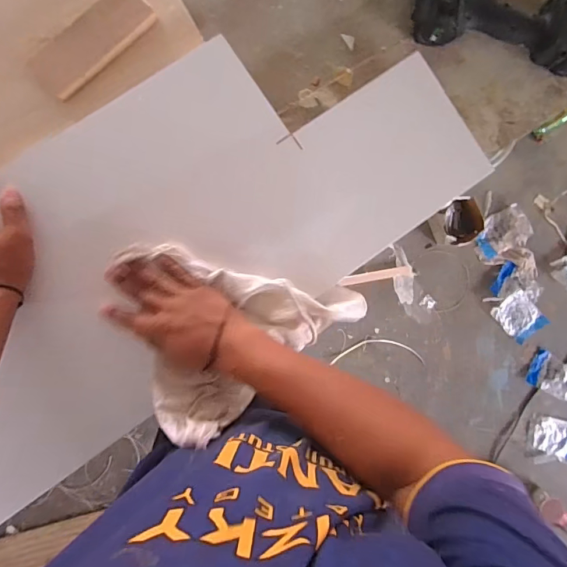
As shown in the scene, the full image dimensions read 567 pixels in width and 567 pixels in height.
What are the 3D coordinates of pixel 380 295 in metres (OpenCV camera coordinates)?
(0.338, 0.038, 1.328)

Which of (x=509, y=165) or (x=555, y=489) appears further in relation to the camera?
(x=555, y=489)

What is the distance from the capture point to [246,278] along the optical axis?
458mm

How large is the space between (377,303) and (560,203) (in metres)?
0.773

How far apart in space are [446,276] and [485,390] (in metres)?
0.438

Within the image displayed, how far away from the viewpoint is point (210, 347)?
42.6 centimetres

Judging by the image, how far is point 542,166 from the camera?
132.6 cm

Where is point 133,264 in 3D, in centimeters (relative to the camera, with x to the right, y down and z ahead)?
(-16.2, -2.3, 44.4)

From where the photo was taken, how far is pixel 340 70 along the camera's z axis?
49.0 cm

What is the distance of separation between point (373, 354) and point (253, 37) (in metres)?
1.089

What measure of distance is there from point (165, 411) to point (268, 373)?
128 millimetres

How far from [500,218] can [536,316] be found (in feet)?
1.209

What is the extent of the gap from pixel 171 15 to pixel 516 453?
163.2 cm

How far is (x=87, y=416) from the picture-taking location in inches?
19.44

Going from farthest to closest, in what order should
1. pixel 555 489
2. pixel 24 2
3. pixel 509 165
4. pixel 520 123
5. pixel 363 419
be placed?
pixel 555 489 → pixel 509 165 → pixel 520 123 → pixel 24 2 → pixel 363 419

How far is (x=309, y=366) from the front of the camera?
0.397 metres

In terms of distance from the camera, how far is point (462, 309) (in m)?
1.351

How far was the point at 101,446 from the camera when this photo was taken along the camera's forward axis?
0.500m

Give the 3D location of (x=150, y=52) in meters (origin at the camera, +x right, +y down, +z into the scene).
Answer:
(-0.159, -0.280, 0.462)

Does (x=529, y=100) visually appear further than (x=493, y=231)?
No

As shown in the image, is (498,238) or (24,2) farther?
(498,238)

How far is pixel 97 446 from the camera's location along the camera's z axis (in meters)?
0.499

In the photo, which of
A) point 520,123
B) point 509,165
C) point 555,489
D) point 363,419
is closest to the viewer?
point 363,419
